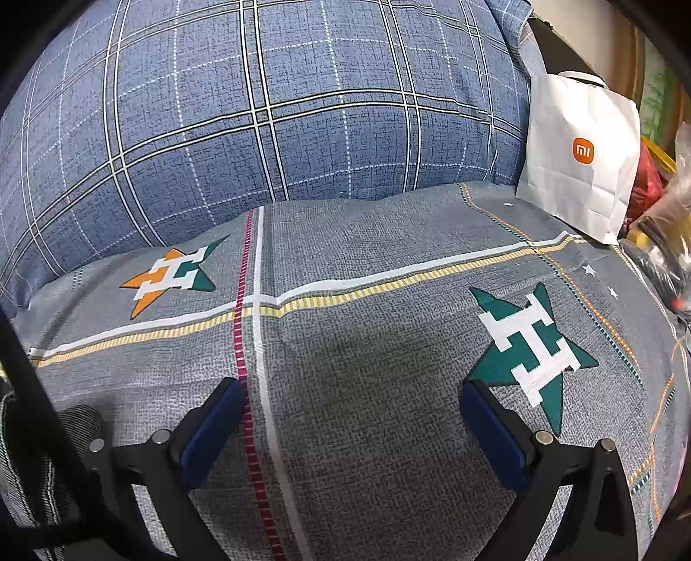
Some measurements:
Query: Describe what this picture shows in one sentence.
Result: A gripper's two jaws reach over a grey fabric surface decorated with stars and stripes, with a blue plaid cushion-like item behind it and a white bag with an orange logo at the right.
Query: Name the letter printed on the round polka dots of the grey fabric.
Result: They're stars, not polka dots; the letter is H.
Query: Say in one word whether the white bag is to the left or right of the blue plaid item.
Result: Right
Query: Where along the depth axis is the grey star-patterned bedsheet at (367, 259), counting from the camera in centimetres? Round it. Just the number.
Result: 18
